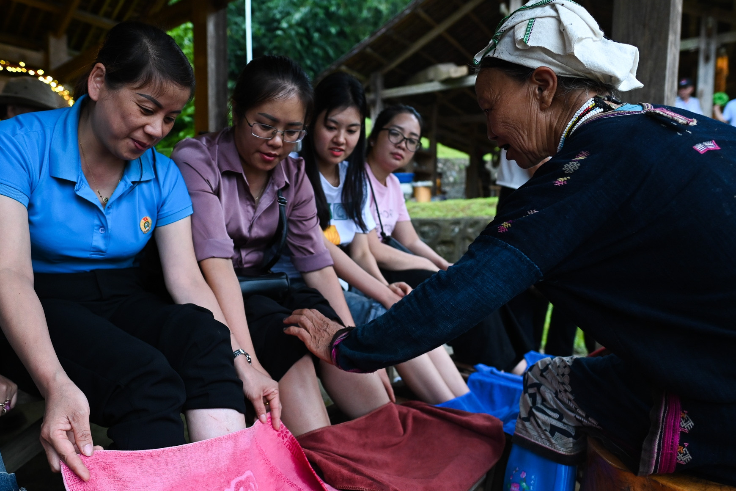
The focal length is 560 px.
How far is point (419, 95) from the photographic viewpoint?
11.2 m

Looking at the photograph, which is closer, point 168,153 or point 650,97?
point 650,97

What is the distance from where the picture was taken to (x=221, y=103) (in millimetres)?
4971

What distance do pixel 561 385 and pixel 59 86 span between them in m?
6.16

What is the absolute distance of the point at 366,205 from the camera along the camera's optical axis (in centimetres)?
316

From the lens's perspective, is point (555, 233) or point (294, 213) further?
point (294, 213)

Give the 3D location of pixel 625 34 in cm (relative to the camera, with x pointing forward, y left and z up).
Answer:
(264, -122, 100)

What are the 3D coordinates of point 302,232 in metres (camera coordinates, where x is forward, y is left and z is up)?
(2.32, 0.27, 0.05)

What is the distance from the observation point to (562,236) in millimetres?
1159

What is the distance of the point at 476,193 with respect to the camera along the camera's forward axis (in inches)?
533

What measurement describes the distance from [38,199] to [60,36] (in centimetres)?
881

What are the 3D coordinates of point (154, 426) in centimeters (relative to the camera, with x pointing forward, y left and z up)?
(128, 49, -41)

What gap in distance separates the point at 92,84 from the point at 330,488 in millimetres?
1265

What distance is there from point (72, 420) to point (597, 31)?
147 cm

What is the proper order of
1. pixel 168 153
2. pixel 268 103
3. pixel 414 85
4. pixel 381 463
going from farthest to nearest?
pixel 414 85 > pixel 168 153 > pixel 268 103 > pixel 381 463

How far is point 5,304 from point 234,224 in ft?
2.89

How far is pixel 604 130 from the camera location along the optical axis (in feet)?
3.99

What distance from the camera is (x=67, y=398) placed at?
1163 millimetres

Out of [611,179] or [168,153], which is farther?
[168,153]

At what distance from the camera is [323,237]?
2431 mm

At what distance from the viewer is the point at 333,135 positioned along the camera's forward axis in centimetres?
271

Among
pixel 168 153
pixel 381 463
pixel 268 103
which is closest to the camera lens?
pixel 381 463

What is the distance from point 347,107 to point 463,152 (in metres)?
12.0
